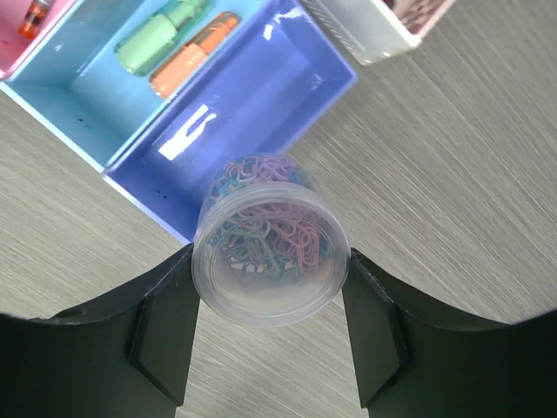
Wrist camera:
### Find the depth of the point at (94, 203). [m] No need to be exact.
0.30 metres

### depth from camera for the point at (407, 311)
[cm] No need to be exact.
7 centimetres

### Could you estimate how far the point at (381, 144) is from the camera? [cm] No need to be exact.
32 centimetres

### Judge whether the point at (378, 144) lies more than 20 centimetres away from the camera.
yep

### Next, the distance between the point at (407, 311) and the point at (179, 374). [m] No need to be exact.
0.07 metres

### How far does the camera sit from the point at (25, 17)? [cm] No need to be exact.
25 centimetres

